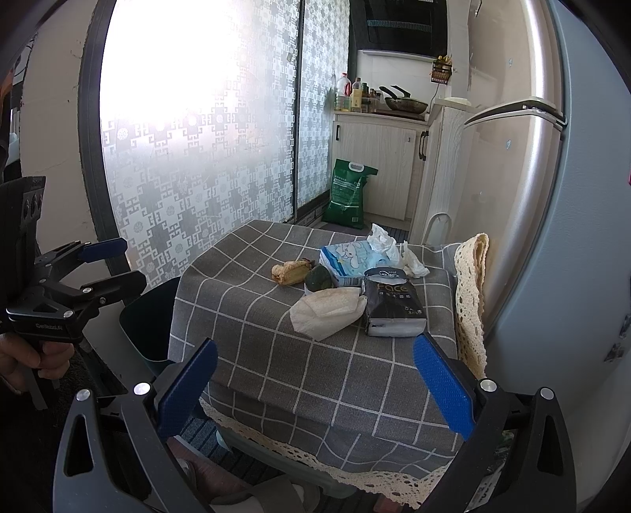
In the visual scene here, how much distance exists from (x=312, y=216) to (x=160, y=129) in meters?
1.087

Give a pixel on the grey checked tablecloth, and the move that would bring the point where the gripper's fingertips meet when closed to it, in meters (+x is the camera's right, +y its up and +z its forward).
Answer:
(323,367), offset (0.006, -0.041, 0.047)

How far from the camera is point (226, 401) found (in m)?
0.209

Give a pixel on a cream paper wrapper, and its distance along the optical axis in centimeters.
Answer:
(327, 312), 19.4 centimeters

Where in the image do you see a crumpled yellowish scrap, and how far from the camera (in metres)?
[290,272], 0.267 metres

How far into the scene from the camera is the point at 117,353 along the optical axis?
0.424 meters

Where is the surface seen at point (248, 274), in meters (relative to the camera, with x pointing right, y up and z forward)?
(-0.077, -0.009, 0.273)

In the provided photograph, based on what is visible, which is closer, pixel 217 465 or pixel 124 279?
pixel 124 279

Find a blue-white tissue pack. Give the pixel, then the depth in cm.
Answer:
(351, 261), 27.7 cm

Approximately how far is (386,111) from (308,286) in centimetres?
139.4

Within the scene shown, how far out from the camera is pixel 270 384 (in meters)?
0.182

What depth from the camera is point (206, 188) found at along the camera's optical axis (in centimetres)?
66.4

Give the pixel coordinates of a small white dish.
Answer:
(306,290)

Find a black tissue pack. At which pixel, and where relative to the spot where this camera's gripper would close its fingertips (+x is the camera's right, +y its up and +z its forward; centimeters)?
(392, 306), offset (6.6, 0.3, 6.9)

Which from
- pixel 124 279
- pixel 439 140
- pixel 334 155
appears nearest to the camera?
pixel 124 279

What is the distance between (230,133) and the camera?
677 mm

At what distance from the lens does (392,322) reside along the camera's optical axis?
190 millimetres

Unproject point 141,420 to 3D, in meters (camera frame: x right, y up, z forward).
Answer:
(-0.049, -0.044, 0.045)

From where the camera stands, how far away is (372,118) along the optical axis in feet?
4.064

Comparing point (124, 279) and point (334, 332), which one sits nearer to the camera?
point (124, 279)

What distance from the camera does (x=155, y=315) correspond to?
0.501 metres

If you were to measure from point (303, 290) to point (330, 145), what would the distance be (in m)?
1.550

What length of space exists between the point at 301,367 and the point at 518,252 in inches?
8.76
